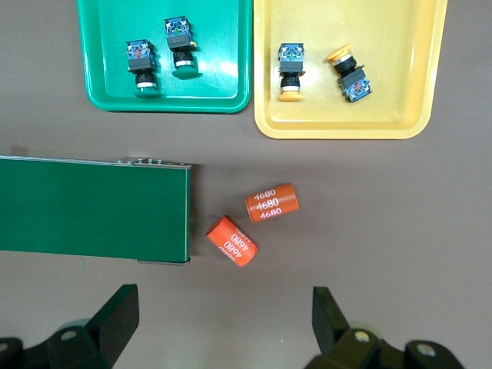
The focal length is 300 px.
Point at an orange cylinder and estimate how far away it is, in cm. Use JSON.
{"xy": [224, 234], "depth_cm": 48.1}
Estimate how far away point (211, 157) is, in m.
0.498
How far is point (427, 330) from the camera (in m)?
0.567
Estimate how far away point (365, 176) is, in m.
0.498
